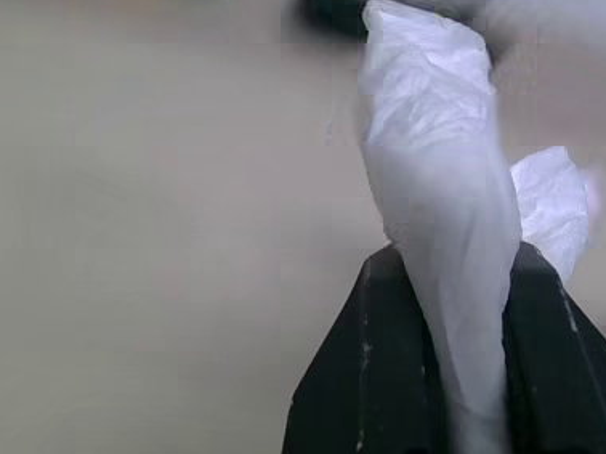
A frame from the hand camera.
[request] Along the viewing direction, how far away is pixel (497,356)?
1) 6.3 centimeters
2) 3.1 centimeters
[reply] 1
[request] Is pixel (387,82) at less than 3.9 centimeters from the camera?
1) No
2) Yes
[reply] 1
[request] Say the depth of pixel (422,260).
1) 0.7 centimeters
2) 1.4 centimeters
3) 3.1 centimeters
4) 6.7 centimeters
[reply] 4
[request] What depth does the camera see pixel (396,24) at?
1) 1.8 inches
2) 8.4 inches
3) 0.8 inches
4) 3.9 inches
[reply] 4
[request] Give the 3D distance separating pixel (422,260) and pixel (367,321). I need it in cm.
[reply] 0.9 centimeters.
